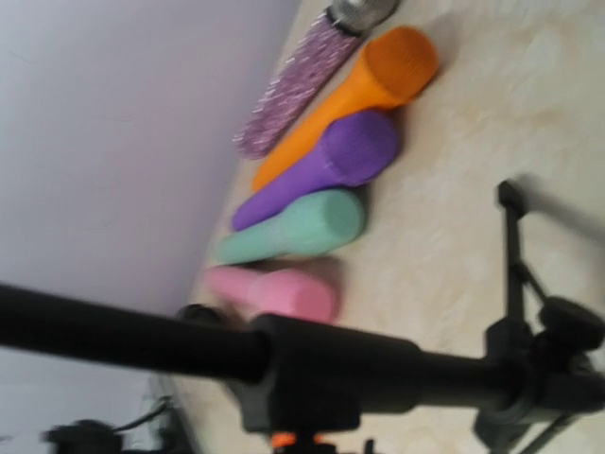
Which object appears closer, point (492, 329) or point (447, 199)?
point (492, 329)

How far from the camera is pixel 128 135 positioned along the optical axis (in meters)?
0.571

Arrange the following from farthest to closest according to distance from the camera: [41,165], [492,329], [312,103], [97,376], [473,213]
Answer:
1. [97,376]
2. [41,165]
3. [312,103]
4. [473,213]
5. [492,329]

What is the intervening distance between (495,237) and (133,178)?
18.51 inches

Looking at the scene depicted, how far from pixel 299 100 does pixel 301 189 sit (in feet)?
0.434

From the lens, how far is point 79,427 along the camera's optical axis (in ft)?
1.324

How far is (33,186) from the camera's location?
537mm

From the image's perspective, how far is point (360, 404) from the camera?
9.4cm

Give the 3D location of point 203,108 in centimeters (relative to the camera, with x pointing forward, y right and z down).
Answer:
(60.2, -12.1, -15.2)

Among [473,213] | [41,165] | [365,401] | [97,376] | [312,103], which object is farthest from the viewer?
[97,376]

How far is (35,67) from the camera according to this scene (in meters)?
0.505

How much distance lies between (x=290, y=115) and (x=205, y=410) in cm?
31.8

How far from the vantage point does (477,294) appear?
0.239 m

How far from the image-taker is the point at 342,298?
33.7 cm

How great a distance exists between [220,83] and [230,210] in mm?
167

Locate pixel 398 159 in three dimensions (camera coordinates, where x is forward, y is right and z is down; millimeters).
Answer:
(326, 69, -47)

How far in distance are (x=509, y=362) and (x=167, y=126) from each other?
53.9 cm

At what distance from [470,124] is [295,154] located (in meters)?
0.158

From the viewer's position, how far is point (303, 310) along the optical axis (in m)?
0.318

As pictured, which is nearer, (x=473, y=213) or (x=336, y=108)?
(x=473, y=213)

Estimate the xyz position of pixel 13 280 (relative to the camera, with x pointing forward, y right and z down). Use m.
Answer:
(0.550, -0.356, 0.067)

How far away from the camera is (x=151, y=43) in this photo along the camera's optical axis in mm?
555

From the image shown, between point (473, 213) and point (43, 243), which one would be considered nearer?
point (473, 213)
